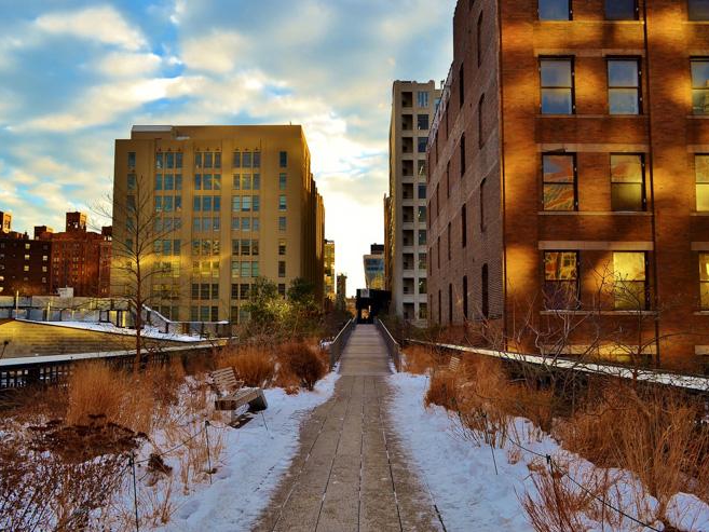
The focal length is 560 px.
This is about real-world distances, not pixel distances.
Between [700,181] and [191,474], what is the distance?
21311 mm

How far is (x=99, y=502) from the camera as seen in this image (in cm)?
509

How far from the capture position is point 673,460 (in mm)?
5047

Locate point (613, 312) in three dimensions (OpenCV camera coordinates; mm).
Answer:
(9266, 1659, 19740)

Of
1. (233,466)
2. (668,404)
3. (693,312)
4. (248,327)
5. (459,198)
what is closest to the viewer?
(668,404)

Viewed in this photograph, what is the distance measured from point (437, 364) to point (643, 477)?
12.4m

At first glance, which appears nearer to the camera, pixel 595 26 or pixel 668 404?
pixel 668 404

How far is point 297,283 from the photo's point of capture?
69113 millimetres

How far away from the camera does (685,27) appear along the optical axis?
69.3 ft

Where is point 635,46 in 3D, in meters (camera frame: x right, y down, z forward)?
(10.77, -8.41, 21.17)

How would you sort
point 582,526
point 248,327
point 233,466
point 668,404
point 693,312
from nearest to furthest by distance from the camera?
point 582,526, point 668,404, point 233,466, point 693,312, point 248,327

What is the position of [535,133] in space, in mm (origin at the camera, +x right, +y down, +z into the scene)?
(6855, -5016, 20901)

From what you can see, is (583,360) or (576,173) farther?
(576,173)

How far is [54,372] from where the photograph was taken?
11703mm

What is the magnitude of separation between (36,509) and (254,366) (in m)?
10.9

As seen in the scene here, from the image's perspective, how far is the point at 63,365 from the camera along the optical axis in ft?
37.5

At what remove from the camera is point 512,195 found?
20556 millimetres

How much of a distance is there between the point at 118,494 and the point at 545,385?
22.4 feet

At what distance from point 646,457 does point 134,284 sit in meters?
81.8

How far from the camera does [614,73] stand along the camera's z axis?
70.1ft

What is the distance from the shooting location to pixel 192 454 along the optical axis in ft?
24.3

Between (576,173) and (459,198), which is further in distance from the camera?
(459,198)

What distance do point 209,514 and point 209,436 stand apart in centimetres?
296
